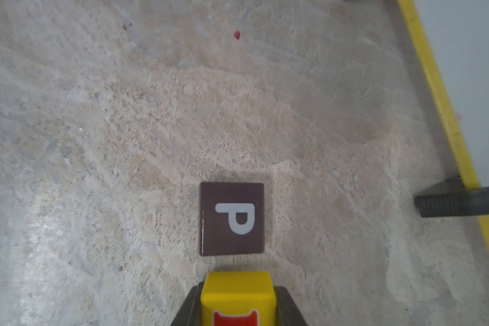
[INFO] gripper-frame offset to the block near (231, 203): 0.4 cm left, 3.3 cm up, 2.1 cm forward
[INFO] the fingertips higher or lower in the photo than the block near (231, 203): lower
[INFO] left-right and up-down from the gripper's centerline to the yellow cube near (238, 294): 0.0 cm left, 1.6 cm up
